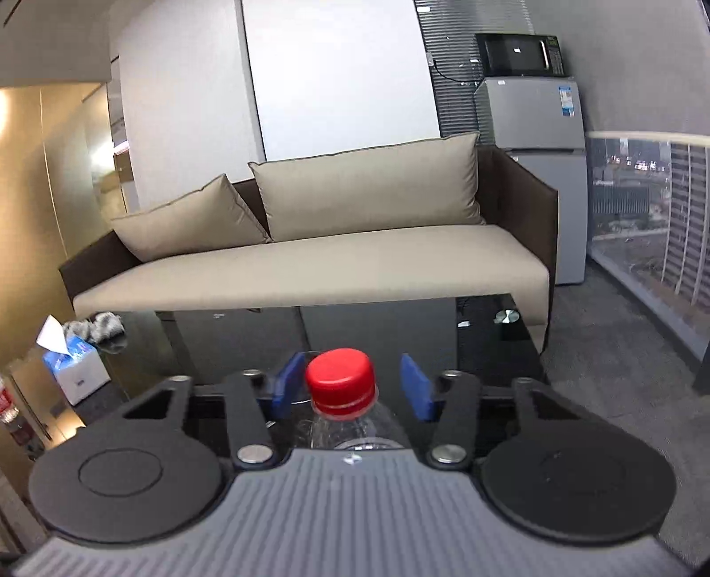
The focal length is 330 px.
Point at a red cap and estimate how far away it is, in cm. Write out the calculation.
Location: (341, 375)
Endpoints: (310, 392), (374, 375)
Apparent span = √((374 - 310)² + (392 - 375)²) = 66 px
True span ≈ 2.8 cm
Distance from the camera = focal length × true span / apparent span = 330 × 2.8 / 66 = 14.0 cm
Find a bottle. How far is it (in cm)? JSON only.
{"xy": [351, 419], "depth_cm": 12.8}
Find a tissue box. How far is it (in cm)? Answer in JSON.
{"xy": [80, 373], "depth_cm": 43.3}
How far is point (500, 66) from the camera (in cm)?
132.5
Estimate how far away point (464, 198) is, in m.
1.222
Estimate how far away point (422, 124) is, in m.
1.495
